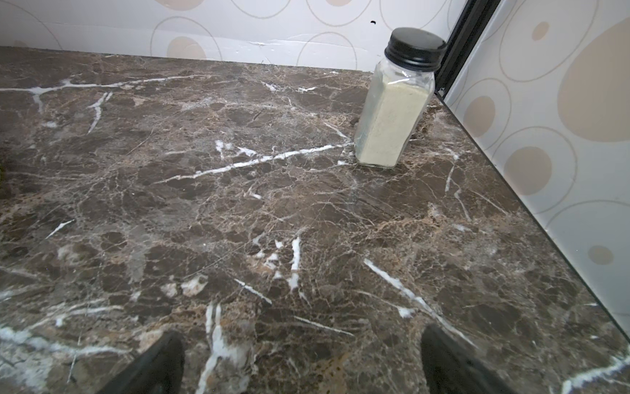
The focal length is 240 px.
Prompt: Order the spot at x=513, y=261 and the spot at x=584, y=208 by distance to the camera: which is closest?
Response: The spot at x=513, y=261 is nearer the lens.

Prompt: Along the optical axis, what's the offset from the spot at x=385, y=160 to the spot at x=198, y=43, in cm?
Response: About 11.7cm.

Prompt: From where this photo was taken, how far away is the spot at x=337, y=18, in cm?
Response: 37.4cm from the camera.

Prompt: between the spot at x=190, y=21 and the spot at x=584, y=253 which is further from camera
Response: The spot at x=190, y=21 is farther.

Prompt: Estimate the real-world distance between the spot at x=584, y=208 and the spot at x=190, y=21. Measure in cm.
Response: Estimated: 53.0cm.

